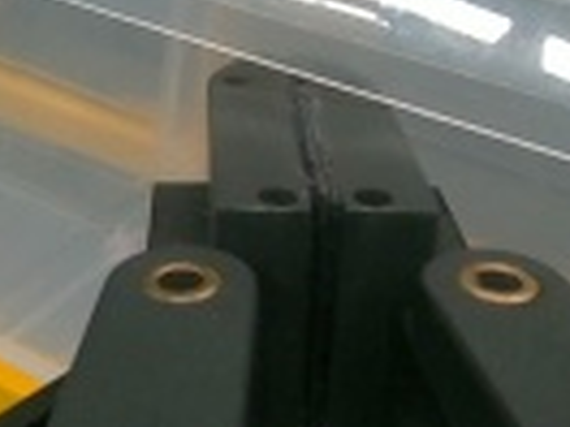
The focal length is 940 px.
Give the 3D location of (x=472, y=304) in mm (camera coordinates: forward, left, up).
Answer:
(76, -14, -7)

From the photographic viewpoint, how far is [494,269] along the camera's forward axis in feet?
0.263

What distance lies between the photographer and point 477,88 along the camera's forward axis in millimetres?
96

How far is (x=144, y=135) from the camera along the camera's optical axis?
0.507ft

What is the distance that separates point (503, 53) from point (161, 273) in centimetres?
4.1

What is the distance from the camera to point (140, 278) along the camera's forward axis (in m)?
0.077

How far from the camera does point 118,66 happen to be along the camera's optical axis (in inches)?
5.84

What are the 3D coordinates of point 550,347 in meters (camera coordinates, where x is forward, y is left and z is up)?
(0.071, -0.019, -0.009)

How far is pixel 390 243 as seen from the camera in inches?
3.40

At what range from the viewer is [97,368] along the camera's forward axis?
66 millimetres

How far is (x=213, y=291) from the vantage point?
7.6cm

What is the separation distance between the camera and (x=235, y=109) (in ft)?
0.346

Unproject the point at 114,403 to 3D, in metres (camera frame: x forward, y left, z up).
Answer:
(0.063, 0.011, -0.012)
